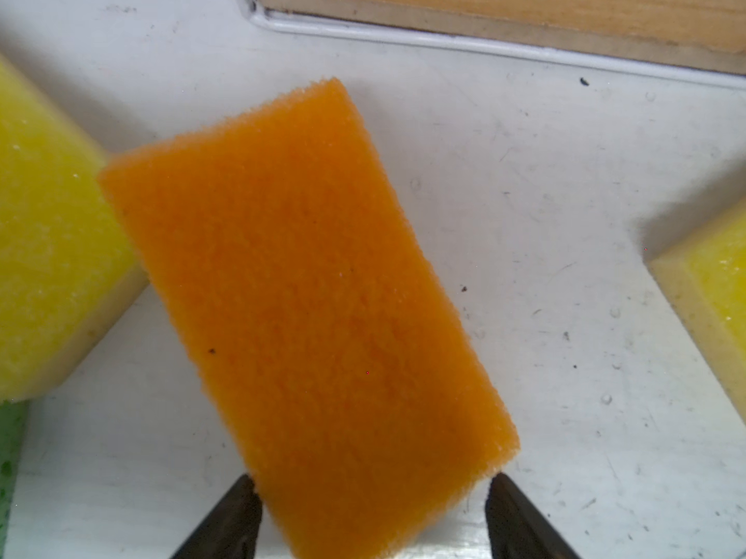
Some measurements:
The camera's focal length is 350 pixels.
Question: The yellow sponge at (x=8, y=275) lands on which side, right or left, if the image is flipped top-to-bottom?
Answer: Left.

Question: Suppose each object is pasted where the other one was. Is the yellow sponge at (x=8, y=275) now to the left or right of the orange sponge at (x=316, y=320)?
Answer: Right.

